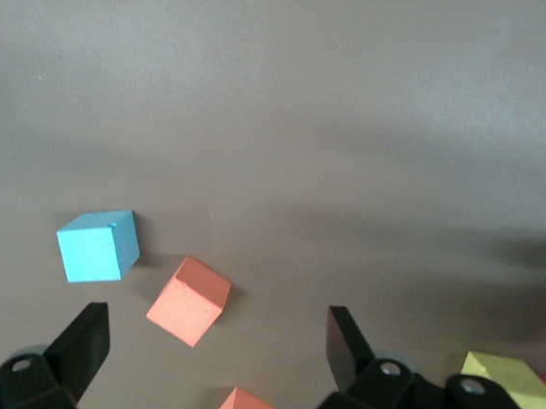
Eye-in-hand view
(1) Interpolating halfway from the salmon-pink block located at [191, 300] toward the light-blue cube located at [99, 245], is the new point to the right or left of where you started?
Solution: Left.
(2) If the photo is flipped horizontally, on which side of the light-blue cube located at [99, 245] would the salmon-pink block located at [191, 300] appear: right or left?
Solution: Left.
